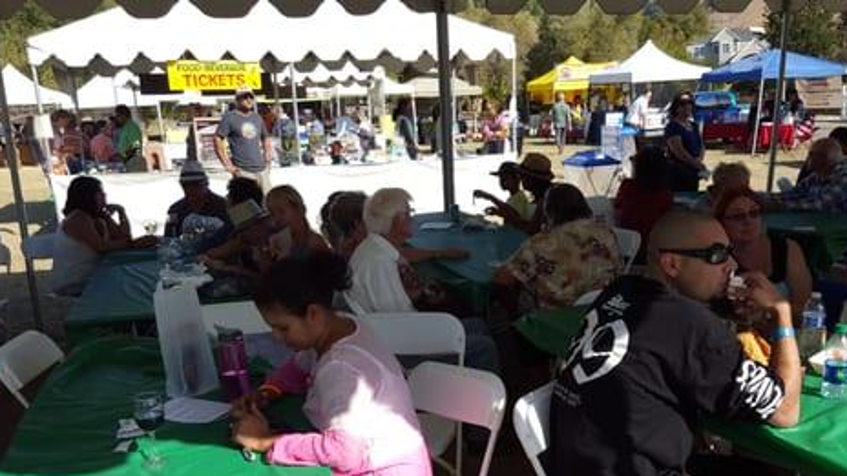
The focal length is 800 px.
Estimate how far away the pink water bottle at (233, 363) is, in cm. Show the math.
Edge pixels: (227, 327), (235, 400)
Real span: about 22.2 cm
Apparent span = sqrt((235 - 227)^2 + (400 - 327)^2) = 73 px
Distance from the camera = focal length * real span / apparent span = 800 * 22.2 / 73 = 243.3 cm
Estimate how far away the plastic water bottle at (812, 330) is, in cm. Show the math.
Edge pixels: (812, 292), (812, 355)
Real span: about 19.3 cm
Apparent span = 355 - 292 = 63 px
Distance from the camera = focal length * real span / apparent span = 800 * 19.3 / 63 = 245.1 cm
